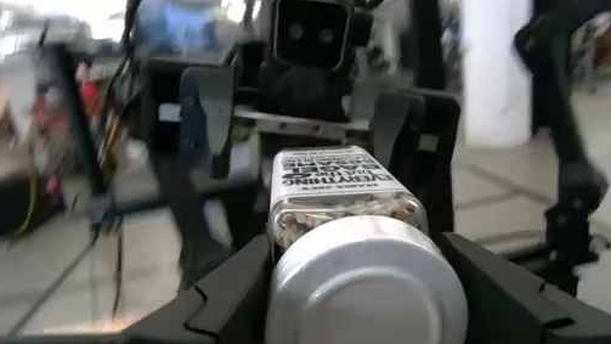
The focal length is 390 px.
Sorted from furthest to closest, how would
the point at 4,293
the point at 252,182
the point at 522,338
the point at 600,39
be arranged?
the point at 600,39 → the point at 4,293 → the point at 252,182 → the point at 522,338

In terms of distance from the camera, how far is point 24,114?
425.6 centimetres

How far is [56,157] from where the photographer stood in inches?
174.35

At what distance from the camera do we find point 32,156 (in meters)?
4.30

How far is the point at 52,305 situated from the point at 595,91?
6.61 meters

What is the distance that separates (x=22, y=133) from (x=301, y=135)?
16.466 feet

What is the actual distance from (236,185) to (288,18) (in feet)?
2.71

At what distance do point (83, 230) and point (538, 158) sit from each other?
4.55 meters

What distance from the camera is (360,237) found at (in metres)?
0.08

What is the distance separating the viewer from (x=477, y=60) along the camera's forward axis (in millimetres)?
3885

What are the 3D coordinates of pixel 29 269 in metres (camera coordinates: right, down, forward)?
(-2.223, 0.786, 3.203)

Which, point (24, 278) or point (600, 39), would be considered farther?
point (600, 39)

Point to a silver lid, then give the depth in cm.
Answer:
[366,313], 7.9 cm

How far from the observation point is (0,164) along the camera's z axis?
413.5 cm

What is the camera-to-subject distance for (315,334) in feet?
0.26

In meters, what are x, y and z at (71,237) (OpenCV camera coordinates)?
(-2.218, 0.624, 3.763)

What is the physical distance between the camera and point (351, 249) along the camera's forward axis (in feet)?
0.26

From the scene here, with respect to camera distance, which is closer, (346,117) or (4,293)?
(346,117)
